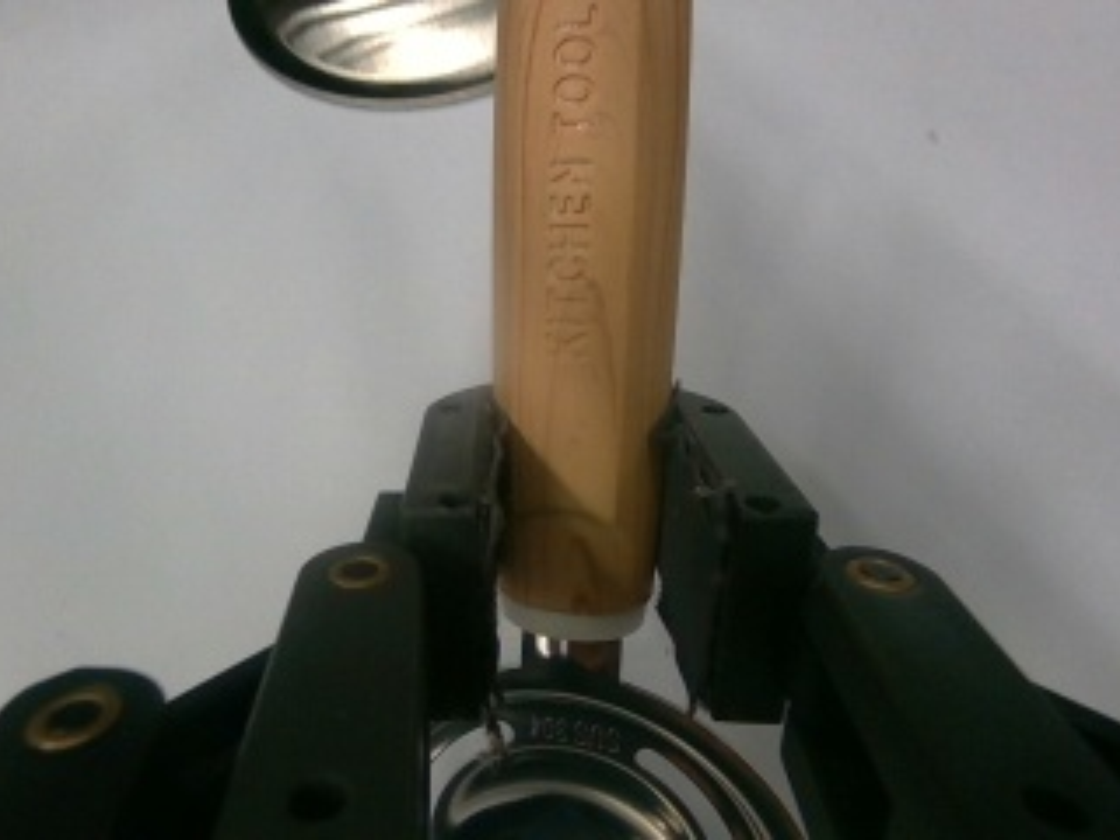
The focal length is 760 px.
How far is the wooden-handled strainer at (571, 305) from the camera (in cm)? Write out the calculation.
True span: about 2.2 cm
Endpoints: (495, 302), (673, 309)
Span in pixels = sqrt((673 - 495)^2 + (309 - 302)^2) = 178 px
Distance = focal length * true span / span in pixels = 760 * 2.2 / 178 = 9.4 cm
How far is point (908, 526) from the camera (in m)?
0.156
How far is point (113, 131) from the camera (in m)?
0.243
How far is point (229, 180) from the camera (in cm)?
22.6
